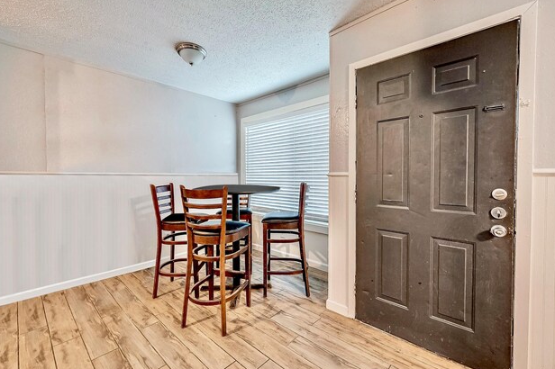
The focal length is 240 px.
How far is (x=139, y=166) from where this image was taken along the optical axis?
3.07 m

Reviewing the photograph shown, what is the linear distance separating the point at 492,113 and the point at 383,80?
70cm

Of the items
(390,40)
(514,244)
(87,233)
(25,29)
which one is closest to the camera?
(514,244)

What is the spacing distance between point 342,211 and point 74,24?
2.74 m

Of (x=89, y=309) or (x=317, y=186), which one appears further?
(x=317, y=186)

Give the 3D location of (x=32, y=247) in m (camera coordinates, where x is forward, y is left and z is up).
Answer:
(2.33, 2.36, -0.61)

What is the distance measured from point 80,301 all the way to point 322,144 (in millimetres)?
3014

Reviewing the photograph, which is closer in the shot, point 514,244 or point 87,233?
point 514,244

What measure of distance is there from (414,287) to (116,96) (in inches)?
142

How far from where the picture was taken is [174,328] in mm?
1853

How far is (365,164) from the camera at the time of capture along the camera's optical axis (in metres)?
1.87

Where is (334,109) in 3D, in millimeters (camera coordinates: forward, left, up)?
(2054, -501, 657)

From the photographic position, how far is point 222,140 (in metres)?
4.01

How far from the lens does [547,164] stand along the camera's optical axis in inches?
48.6

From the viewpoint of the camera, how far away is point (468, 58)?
142cm

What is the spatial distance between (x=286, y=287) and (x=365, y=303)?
34.7 inches

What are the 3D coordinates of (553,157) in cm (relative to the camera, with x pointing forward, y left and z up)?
(122, -144, 14)

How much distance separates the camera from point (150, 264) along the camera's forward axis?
3084 mm

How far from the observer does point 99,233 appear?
2707 millimetres

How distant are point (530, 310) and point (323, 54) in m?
2.54

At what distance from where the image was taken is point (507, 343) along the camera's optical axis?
134cm

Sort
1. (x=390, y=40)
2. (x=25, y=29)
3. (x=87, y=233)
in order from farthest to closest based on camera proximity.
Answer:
(x=87, y=233) → (x=25, y=29) → (x=390, y=40)

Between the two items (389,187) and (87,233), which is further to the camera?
(87,233)
